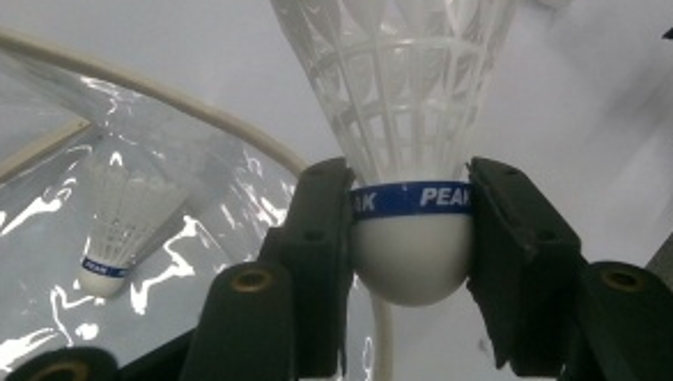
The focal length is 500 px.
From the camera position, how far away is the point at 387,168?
9.4 centimetres

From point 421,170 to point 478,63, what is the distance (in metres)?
0.023

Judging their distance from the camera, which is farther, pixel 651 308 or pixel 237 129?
pixel 237 129

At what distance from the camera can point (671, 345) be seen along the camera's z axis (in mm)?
56

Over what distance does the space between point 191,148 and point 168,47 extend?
0.079 m

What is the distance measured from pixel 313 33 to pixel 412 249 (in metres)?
0.044

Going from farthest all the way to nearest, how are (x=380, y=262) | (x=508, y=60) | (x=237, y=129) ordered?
(x=508, y=60) > (x=237, y=129) > (x=380, y=262)

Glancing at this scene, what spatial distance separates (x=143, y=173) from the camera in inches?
13.36

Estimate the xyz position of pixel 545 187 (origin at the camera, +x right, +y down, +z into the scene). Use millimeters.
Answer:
(177, -3, 412)

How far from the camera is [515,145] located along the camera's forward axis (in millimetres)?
415

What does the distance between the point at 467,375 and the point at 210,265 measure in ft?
0.649

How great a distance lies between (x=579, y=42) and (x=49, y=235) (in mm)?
466

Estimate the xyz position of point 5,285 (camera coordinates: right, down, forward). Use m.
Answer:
(-0.198, 0.057, 0.310)

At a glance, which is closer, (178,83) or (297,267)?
(297,267)

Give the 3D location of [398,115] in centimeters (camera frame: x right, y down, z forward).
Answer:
(1.1, -1.4, 9.1)

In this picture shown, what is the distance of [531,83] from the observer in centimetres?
43.4

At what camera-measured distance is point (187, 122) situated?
0.357 metres

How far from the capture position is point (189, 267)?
33.4 centimetres

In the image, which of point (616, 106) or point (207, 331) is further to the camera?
point (616, 106)

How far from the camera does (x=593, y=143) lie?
1.426ft

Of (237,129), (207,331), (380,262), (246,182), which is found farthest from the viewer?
(246,182)

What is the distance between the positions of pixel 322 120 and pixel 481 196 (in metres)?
0.295

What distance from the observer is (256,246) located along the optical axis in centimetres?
34.7
